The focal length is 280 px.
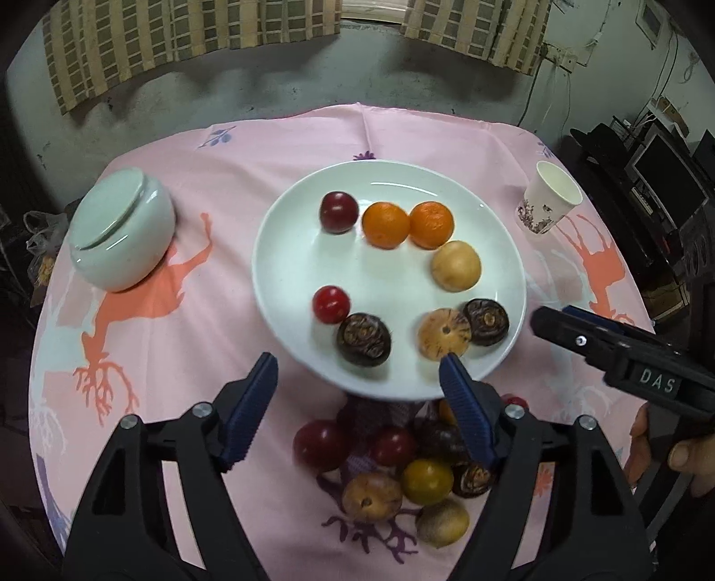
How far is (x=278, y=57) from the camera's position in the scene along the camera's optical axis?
1.866 ft

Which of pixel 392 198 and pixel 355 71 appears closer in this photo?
pixel 392 198

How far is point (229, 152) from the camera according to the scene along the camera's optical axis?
0.315 m

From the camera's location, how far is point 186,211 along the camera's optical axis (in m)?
0.263

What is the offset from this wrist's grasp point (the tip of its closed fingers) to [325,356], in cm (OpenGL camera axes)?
(-2.3, -2.0, -7.0)

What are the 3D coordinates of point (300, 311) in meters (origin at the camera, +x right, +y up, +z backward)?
(-0.047, -0.023, -0.225)

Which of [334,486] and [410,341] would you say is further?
[410,341]

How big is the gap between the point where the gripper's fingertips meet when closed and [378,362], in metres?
0.071

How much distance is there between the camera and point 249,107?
69.3cm

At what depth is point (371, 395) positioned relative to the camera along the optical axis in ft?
0.571

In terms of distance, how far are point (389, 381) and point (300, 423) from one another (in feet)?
0.246

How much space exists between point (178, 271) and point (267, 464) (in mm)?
198

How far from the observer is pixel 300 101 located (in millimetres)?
724

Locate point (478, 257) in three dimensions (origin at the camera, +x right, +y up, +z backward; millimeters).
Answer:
(113, 25, -239)

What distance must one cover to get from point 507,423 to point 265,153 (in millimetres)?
369

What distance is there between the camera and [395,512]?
0.452 ft

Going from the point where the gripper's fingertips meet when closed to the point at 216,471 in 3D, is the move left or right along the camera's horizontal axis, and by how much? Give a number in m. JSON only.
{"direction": "left", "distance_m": 0.035}

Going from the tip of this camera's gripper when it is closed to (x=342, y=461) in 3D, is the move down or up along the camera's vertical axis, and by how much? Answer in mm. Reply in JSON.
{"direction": "down", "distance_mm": 87}

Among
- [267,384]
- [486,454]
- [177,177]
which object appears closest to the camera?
[486,454]

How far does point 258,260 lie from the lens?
0.220 meters

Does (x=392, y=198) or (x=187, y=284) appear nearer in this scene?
(x=187, y=284)

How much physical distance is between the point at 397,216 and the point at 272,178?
0.156m

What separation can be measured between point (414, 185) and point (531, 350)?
0.728 ft

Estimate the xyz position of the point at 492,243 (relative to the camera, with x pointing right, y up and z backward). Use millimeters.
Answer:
(146, 44, -270)

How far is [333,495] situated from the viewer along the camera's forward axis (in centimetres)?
16.1

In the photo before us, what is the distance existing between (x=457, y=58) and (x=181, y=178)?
0.885m

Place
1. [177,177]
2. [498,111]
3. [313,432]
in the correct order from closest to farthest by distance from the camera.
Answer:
[313,432]
[177,177]
[498,111]
